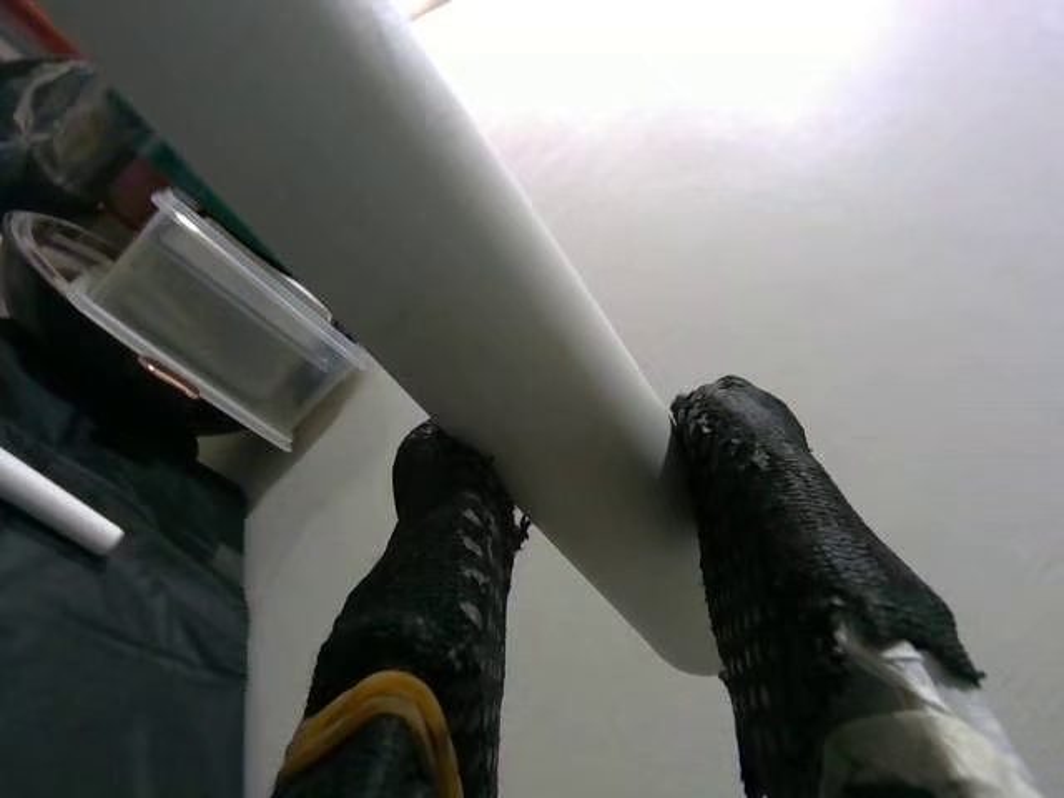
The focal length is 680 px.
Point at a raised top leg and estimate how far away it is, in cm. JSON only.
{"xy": [383, 251], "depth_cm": 7.2}
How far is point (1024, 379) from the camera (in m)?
0.327
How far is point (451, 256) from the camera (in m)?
0.073
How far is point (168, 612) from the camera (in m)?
0.581
